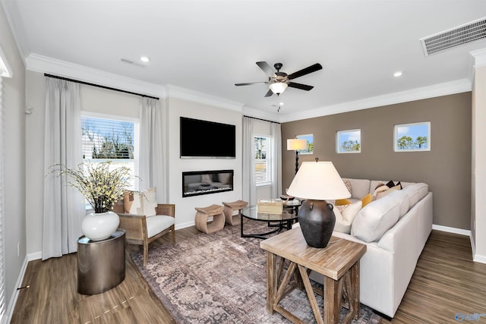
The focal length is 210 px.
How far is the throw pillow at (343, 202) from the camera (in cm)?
265.4
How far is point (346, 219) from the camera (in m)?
2.06
